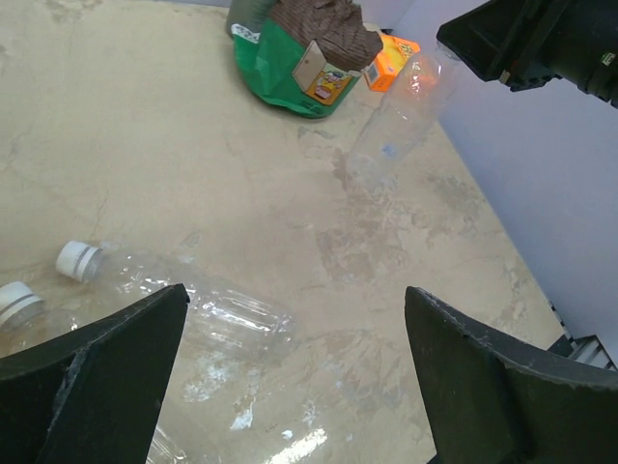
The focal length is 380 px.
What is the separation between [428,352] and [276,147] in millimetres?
438

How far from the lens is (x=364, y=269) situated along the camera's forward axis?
49.9cm

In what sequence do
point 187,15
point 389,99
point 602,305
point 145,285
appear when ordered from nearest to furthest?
point 145,285 < point 389,99 < point 187,15 < point 602,305

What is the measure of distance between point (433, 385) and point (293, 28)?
0.47 meters

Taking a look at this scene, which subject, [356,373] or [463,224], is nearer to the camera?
[356,373]

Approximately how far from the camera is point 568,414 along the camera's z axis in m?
0.06

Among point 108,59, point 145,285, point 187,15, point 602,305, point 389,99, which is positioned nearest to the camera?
point 145,285

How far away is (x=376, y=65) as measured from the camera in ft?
2.17

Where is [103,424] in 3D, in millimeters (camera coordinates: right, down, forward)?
(-51, 46, 90)

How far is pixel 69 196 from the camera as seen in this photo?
371mm

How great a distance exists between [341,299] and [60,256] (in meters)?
0.29

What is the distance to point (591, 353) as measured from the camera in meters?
0.64

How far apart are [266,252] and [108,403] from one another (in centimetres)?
35.1

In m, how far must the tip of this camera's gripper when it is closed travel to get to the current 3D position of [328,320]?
0.30

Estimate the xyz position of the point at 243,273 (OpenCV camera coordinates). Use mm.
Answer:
(-80, 42, 420)

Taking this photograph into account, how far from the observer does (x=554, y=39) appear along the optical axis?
264 mm

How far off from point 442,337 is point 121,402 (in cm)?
9.0

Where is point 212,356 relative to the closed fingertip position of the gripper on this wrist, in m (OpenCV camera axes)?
(-0.092, 0.094, 0.220)

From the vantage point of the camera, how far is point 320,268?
1.533 ft

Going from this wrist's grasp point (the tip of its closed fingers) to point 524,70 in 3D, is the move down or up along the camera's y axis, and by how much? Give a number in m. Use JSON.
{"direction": "up", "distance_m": 0.148}

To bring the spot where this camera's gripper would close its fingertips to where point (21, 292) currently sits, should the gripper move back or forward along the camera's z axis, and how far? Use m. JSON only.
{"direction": "forward", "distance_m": 0.135}

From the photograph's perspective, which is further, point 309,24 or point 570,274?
point 570,274

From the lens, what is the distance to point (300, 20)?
18.27 inches

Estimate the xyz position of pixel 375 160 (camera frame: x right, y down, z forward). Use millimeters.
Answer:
(82, -102, 519)

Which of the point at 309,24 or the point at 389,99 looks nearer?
the point at 389,99

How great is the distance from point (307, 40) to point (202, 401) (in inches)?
16.76

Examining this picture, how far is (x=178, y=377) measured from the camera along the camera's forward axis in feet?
1.14
